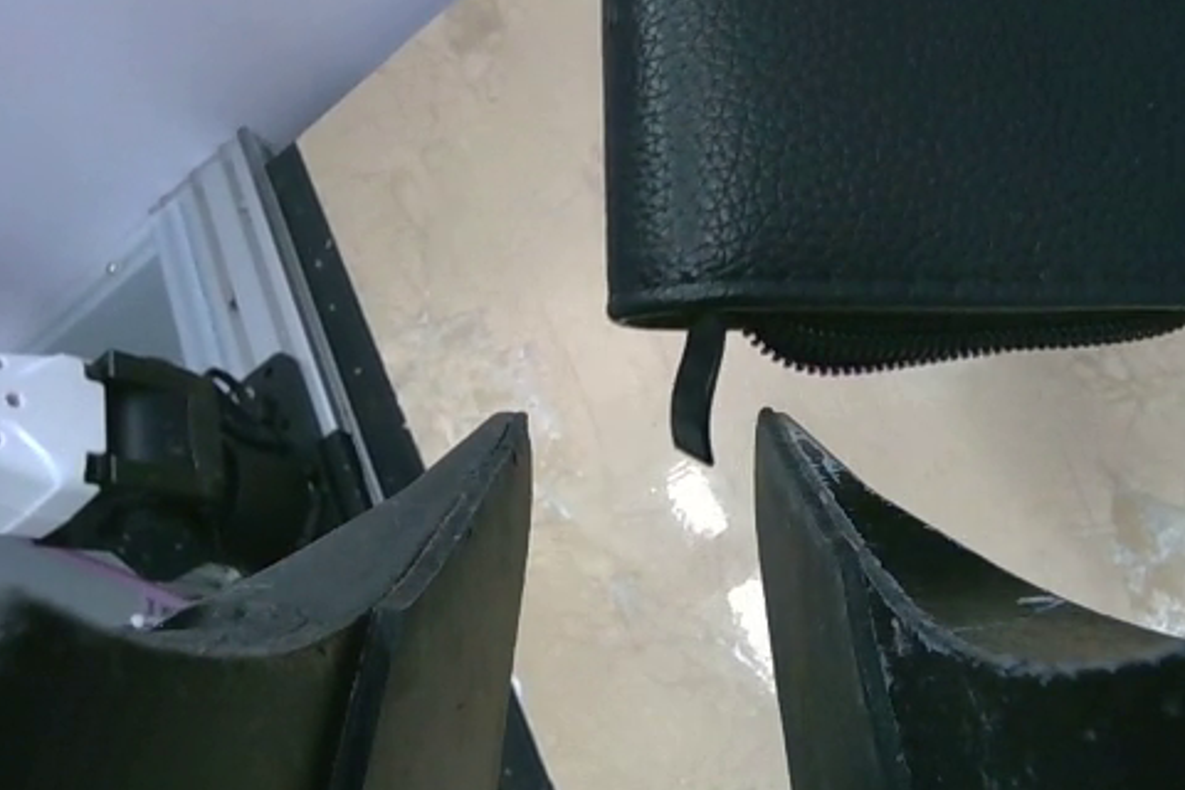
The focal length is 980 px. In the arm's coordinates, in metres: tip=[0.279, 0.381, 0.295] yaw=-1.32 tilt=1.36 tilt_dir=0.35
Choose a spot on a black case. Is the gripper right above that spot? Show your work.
Black case: pixel (981, 72)
Going straight down, the gripper lands at: (954, 647)
Error right in the picture ≈ 0.058 m
Error up in the picture ≈ 0.037 m
Picture right, in the arm's axes = (cos(yaw), sin(yaw)) = (cos(-1.32), sin(-1.32)) = (0.248, -0.969)
Picture up, in the arm's axes = (-sin(yaw), cos(yaw)) = (0.969, 0.248)
Move = error right × picture right + error up × picture up = 0.058 × (0.248, -0.969) + 0.037 × (0.969, 0.248) = (0.050, -0.047) m
Target = tip + move = (0.279, 0.381) + (0.050, -0.047) = (0.329, 0.334) m
Length of the move = √(0.050² + (-0.047)²) = 0.069 m
Lined up (within 0.02 m)? 0.069 ≥ 0.02, so no
